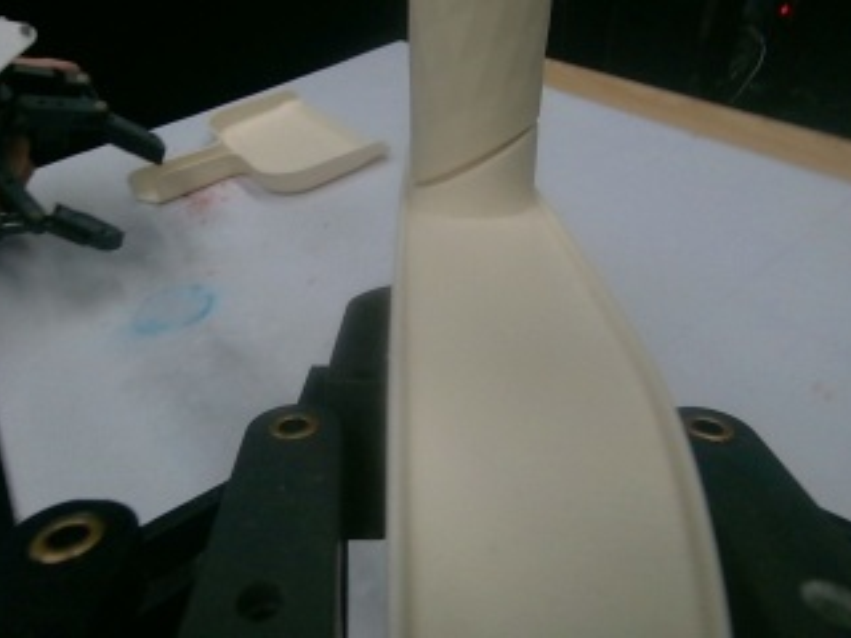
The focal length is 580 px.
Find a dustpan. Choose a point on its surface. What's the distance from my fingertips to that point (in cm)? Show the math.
Where the fingertips would meet: at (467, 352), depth ≈ 11.2 cm
Dustpan: at (280, 144), depth ≈ 51.2 cm
Forward = object depth - fingertip depth = 51.2 - 11.2 = 40.0 cm
Right of the fingertips ≈ -13.4 cm
Down from the fingertips ≈ -16.1 cm
Distance = sqrt(forward^2 + right^2 + down^2) = sqrt(40.0^2 + (-13.4)^2 + (-16.1)^2) = 45.2 cm
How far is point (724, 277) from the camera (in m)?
0.324
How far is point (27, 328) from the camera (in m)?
0.358
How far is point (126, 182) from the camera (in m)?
0.489
